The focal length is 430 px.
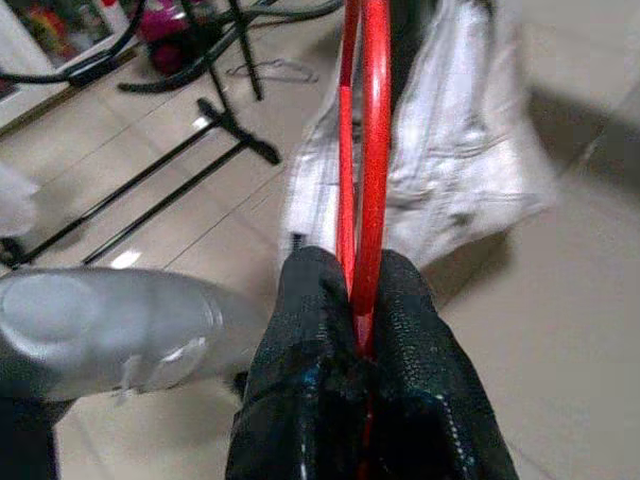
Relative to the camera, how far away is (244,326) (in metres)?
0.43

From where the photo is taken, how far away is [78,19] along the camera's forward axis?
4.524ft

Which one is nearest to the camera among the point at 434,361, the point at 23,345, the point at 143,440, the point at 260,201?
the point at 434,361

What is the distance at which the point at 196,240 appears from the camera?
105.2cm

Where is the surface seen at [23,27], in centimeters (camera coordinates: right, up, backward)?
(-90.3, 64.9, -129.7)

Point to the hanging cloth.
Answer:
(456,148)

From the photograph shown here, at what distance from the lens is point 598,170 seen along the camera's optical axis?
0.97 metres

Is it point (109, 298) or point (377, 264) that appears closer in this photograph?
point (377, 264)

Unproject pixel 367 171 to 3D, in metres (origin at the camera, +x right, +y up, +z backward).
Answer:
(0.007, 0.011, -0.067)

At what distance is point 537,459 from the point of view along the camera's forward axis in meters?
0.70

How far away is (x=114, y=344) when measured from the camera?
0.31 m

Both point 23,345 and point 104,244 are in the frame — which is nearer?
point 23,345

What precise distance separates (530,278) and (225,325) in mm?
700

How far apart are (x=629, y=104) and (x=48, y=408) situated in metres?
1.29

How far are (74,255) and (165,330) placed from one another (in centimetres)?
93.7

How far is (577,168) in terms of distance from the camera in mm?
981

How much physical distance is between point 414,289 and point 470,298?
0.85 m

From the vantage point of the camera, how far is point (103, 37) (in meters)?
1.45
